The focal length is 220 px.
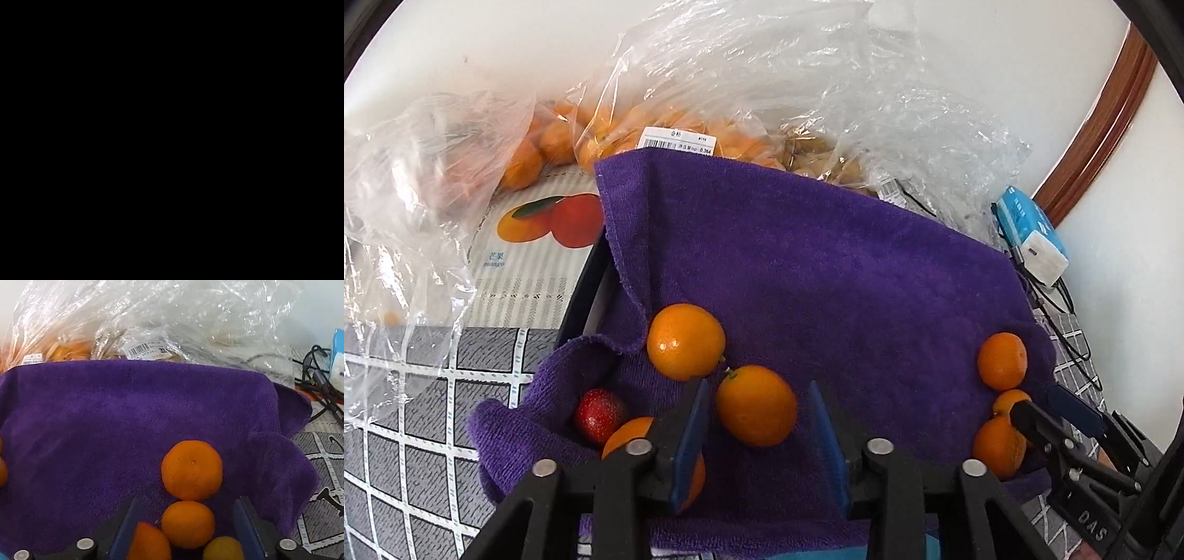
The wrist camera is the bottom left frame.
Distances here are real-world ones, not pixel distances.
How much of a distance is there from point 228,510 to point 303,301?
362 millimetres

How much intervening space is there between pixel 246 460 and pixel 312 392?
15.6 cm

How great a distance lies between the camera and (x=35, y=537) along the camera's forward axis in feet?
0.44

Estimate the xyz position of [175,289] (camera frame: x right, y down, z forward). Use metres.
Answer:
(0.002, -0.167, 0.252)

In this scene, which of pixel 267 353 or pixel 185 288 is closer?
pixel 185 288

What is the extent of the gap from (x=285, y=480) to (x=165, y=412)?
130 mm

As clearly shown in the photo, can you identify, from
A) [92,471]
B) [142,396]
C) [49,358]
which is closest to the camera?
[92,471]

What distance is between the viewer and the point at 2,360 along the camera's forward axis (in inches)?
12.22

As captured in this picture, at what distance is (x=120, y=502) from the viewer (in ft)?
0.51

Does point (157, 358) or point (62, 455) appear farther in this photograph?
point (157, 358)

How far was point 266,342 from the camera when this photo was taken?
27.4cm

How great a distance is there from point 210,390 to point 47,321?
27.5 centimetres

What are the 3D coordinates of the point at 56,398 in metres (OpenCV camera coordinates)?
(-0.139, -0.028, 0.245)

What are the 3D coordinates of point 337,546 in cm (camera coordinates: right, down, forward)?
(12.0, 8.9, 11.0)

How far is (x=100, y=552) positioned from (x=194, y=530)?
2.51 inches

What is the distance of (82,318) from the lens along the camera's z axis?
11.49 inches

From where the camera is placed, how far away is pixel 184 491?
137 mm

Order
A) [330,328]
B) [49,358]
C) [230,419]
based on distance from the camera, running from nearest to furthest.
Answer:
[230,419], [49,358], [330,328]

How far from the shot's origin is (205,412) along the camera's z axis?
0.21 metres

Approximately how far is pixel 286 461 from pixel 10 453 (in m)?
0.26

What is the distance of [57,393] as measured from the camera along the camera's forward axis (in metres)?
0.25

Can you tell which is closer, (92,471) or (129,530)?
(129,530)

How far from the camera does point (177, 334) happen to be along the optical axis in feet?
0.83
